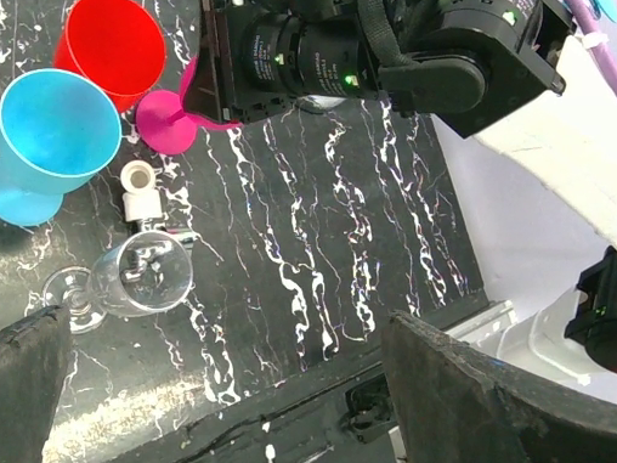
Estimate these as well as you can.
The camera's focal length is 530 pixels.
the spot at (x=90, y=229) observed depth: 20.2 inches
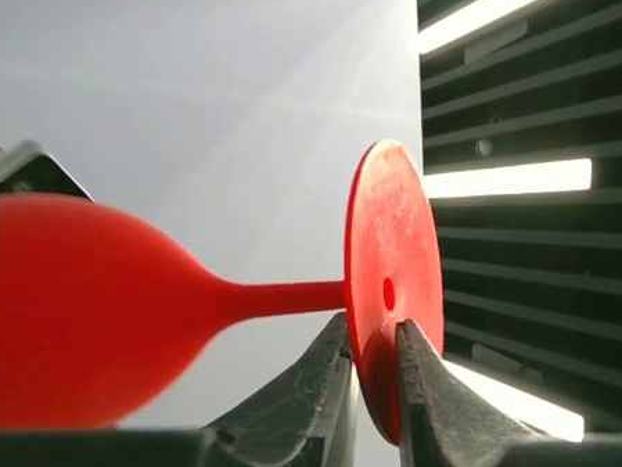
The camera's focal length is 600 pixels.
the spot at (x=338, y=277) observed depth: 33.8 inches
